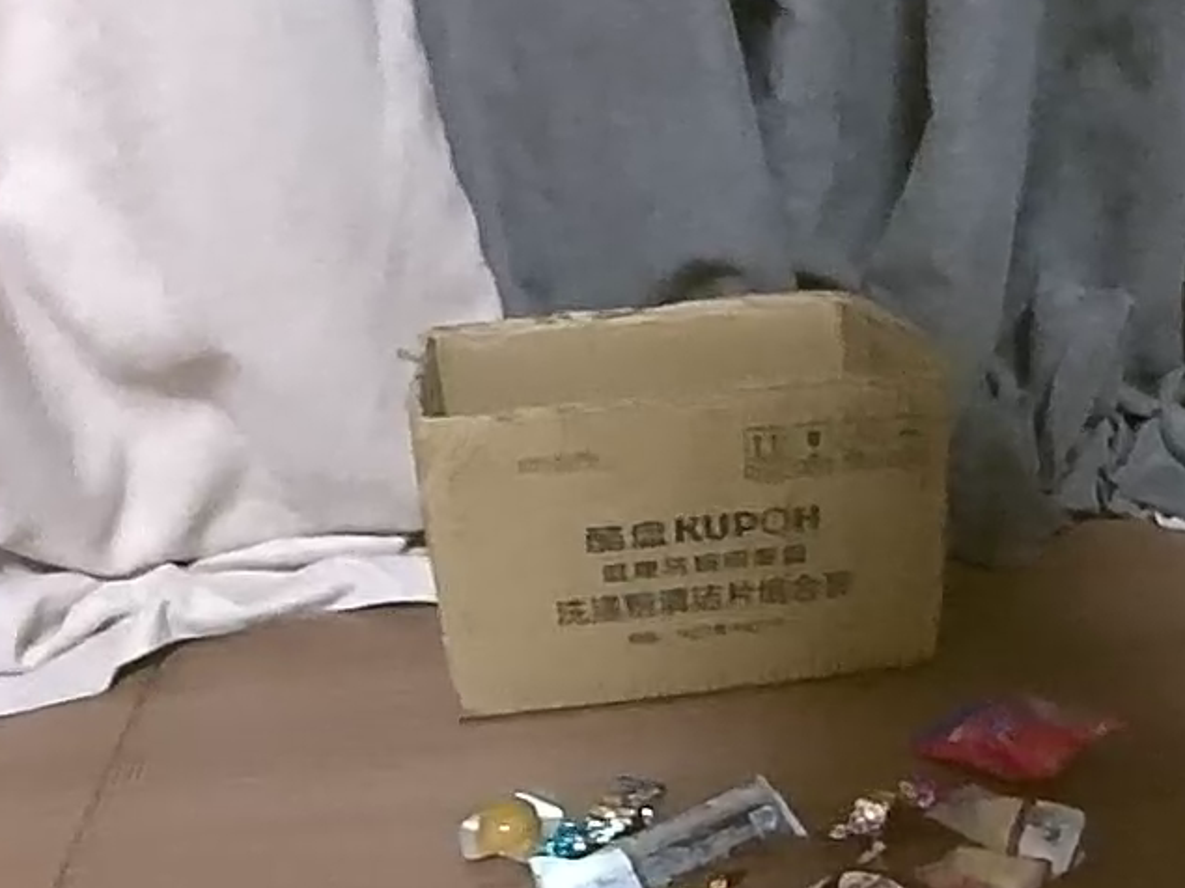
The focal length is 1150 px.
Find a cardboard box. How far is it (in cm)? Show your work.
Pixel: (665, 500)
Opposite edges: (428, 524), (944, 471)
Apparent size = √((944 - 428)² + (524 - 471)²) = 519 px
Real size ≈ 22.6 cm
Distance = focal length · real size / apparent size = 1150 · 22.6 / 519 = 50.1 cm
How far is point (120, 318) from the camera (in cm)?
56.7
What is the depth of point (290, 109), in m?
0.50
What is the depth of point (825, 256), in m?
0.57
